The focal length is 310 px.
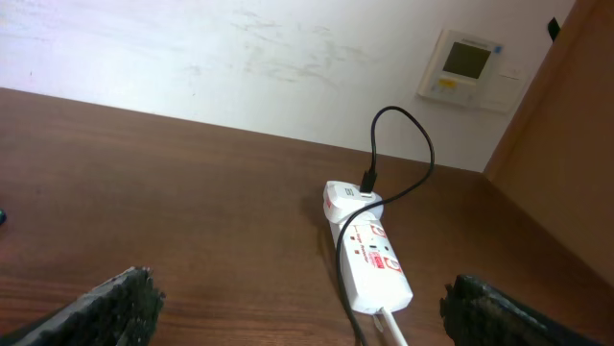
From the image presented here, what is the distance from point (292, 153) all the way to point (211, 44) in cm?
23.4

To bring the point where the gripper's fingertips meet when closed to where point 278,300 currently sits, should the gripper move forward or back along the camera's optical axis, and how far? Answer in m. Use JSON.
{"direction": "forward", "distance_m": 0.199}

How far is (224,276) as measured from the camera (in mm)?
303

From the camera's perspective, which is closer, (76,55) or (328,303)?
(328,303)

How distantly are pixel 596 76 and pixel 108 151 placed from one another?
31.20 inches

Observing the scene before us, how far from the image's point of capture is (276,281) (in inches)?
12.35

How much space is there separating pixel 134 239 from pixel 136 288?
0.265 m

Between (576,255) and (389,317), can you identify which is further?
(576,255)

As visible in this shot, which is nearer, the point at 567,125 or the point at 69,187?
the point at 69,187

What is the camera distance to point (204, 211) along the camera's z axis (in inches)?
14.89

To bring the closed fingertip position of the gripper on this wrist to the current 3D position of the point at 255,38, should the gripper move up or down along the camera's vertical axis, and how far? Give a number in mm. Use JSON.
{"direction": "up", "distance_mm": 265}

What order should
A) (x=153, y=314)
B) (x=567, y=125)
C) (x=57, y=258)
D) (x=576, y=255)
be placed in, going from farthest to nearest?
(x=567, y=125)
(x=576, y=255)
(x=57, y=258)
(x=153, y=314)

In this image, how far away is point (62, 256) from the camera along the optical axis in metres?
0.278

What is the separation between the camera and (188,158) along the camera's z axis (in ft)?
1.564

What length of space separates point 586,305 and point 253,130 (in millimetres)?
575

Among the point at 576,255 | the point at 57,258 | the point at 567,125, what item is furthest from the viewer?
the point at 567,125

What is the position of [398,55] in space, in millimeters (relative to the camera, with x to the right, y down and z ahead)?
(177, -218, 580)

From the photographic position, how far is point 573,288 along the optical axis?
42.5 centimetres

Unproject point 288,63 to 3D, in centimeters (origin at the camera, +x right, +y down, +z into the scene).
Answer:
(-2.9, -19.6, 56.5)

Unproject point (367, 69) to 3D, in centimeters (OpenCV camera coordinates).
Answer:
(12.0, -19.3, 58.7)

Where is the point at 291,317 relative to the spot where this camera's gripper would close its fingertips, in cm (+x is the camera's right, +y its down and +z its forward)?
(-1.2, 9.7, 18.7)

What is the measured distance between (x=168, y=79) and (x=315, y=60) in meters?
0.265

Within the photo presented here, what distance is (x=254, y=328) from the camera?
264mm

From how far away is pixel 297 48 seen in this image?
0.553 meters

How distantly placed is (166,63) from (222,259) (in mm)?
387

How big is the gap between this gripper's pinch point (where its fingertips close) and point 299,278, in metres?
0.241

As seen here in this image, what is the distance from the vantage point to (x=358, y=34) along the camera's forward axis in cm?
55.3
